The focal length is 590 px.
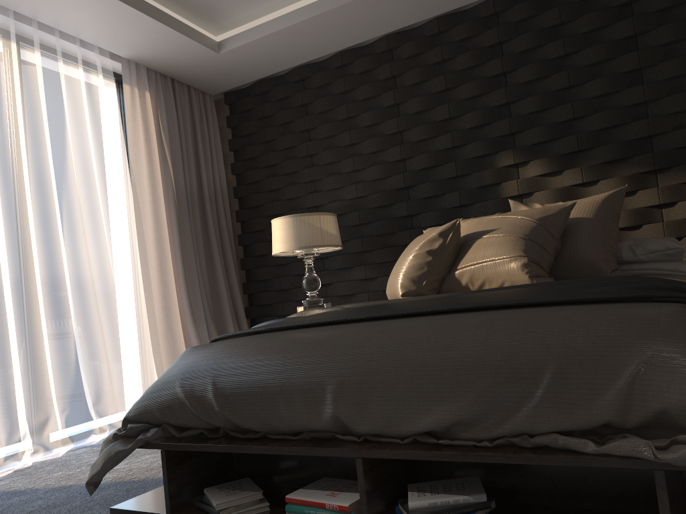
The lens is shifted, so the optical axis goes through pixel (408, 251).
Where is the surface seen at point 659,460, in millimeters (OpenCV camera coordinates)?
(533, 443, 1249)

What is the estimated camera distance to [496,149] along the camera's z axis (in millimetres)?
3795

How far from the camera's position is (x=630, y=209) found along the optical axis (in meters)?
3.43

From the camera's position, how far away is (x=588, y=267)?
2789mm

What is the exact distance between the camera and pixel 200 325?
4314 mm

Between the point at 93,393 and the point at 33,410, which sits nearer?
the point at 33,410

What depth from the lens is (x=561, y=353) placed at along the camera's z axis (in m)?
1.45

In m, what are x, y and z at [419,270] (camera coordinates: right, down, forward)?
(0.05, 0.09, 2.80)

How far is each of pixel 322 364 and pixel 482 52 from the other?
273 cm

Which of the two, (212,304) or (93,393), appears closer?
(93,393)

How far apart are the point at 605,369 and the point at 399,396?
0.55 meters

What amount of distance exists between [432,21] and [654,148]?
5.58 ft

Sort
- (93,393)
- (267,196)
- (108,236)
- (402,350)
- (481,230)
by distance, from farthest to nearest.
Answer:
(267,196) → (108,236) → (93,393) → (481,230) → (402,350)

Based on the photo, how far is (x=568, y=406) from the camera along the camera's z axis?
140cm

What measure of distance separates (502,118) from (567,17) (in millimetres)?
704

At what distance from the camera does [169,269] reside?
13.6 ft

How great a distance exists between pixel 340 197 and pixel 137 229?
4.64 ft

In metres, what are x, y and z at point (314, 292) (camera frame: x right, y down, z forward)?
(-0.61, 0.27, 3.87)

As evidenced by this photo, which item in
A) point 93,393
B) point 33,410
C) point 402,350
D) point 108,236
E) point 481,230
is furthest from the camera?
point 108,236

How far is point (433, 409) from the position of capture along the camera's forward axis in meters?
1.56

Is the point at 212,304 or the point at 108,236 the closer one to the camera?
the point at 108,236

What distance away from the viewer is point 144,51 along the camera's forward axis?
402 centimetres

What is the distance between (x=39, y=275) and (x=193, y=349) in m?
1.72
